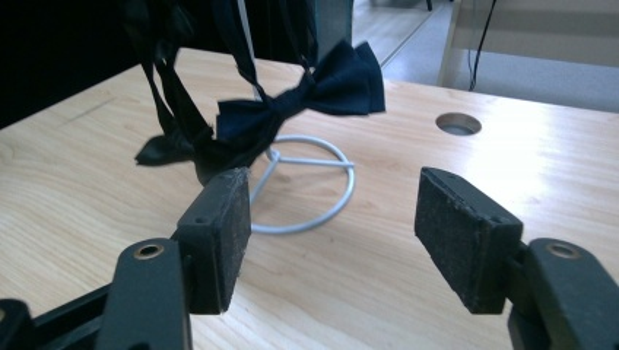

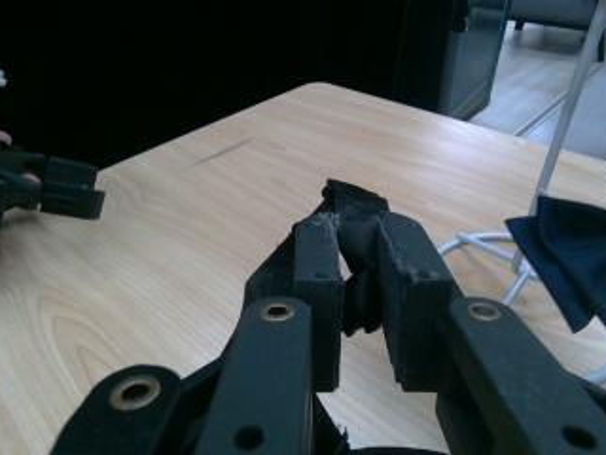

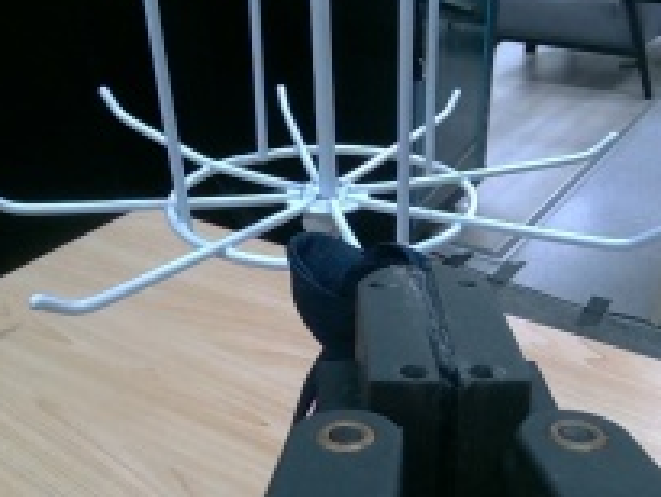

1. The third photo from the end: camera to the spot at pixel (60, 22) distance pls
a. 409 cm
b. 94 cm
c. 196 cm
b.
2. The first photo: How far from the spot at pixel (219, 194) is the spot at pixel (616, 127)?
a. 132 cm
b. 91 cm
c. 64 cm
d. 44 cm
d.
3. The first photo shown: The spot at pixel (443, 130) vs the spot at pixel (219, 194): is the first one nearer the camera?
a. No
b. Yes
a.
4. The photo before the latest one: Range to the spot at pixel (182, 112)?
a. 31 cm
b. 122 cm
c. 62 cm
b.
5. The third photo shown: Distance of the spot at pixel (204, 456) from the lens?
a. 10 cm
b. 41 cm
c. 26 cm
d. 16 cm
b.
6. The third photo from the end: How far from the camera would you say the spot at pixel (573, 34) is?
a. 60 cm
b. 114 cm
b.
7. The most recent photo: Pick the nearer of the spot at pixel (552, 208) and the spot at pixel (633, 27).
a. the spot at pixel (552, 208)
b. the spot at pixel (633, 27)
a.
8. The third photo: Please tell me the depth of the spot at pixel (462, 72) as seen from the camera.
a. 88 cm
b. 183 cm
b.
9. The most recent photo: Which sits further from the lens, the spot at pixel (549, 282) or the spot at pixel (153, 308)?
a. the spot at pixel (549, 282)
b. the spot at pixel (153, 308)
a.
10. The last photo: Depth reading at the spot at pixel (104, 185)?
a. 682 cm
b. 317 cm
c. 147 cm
c.
